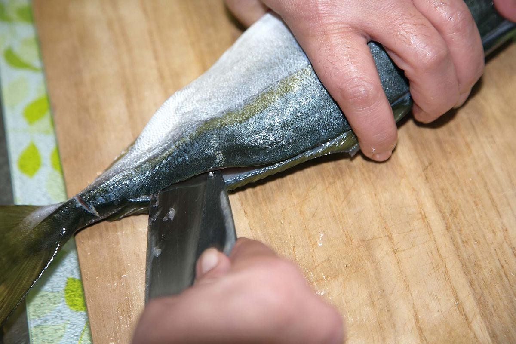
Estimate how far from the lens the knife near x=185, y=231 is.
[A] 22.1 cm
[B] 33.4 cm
B
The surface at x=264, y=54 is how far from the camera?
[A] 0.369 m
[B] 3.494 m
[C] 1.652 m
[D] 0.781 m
A
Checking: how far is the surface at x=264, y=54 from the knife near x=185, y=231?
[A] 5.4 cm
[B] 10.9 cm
B
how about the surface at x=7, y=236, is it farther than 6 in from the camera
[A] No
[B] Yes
B
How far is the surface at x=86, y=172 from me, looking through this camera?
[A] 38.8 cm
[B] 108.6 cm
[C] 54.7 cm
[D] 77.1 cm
A
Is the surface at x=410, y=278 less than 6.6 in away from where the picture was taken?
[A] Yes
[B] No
B
